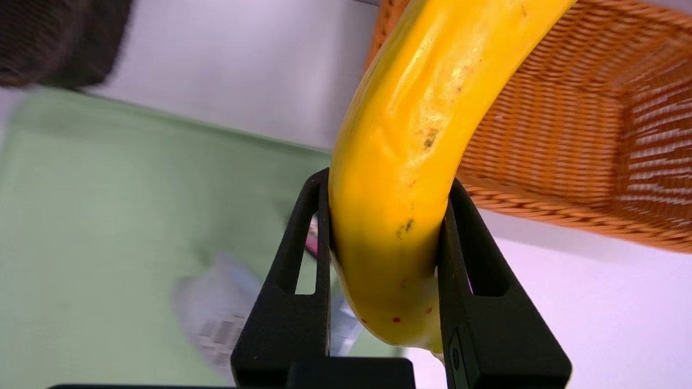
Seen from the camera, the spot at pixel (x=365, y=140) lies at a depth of 0.082 m.
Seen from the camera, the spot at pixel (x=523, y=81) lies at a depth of 0.364 m.
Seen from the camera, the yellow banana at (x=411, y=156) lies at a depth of 0.080 m.
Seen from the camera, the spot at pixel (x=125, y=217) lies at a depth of 0.321 m.
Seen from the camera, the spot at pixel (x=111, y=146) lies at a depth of 0.331 m.
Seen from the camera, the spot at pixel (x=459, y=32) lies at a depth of 0.071 m.
